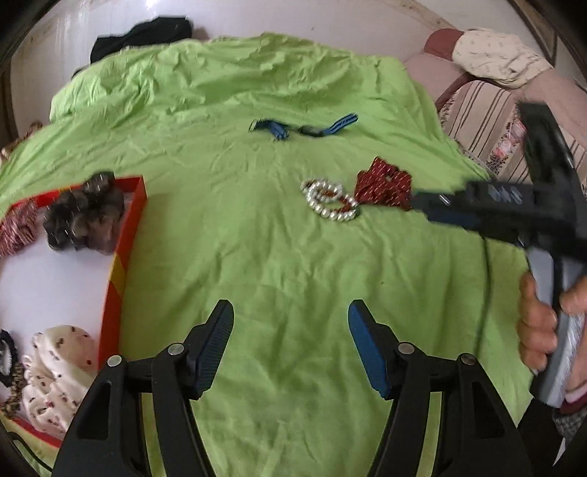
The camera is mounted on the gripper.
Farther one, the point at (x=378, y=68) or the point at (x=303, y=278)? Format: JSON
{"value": "point at (x=378, y=68)"}
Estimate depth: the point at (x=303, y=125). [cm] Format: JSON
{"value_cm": 40.4}
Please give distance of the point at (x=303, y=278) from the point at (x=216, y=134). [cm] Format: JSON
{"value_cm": 28.2}
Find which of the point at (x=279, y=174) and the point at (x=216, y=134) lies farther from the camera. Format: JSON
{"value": "point at (x=216, y=134)"}
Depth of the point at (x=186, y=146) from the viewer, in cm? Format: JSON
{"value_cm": 28.9}
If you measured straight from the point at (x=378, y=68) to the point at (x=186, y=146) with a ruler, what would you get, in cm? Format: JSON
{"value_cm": 51.9}
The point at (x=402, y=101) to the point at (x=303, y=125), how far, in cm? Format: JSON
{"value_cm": 26.6}
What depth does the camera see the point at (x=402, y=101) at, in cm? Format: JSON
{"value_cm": 41.3}
